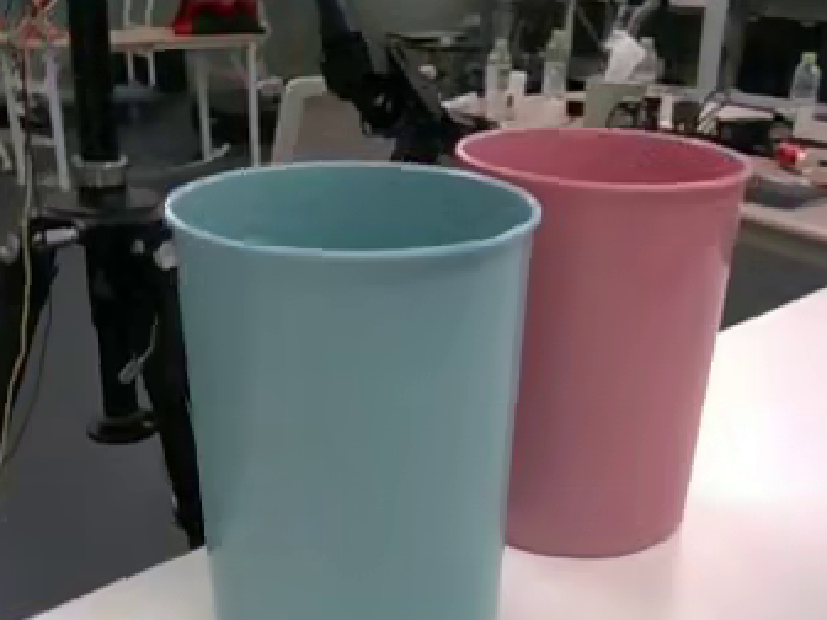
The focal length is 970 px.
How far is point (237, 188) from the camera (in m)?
0.470
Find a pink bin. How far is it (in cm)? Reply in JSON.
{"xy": [614, 330], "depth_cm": 50.4}
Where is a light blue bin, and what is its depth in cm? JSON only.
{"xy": [355, 429], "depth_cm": 38.6}
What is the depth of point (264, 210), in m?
0.482
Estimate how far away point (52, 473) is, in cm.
238.6
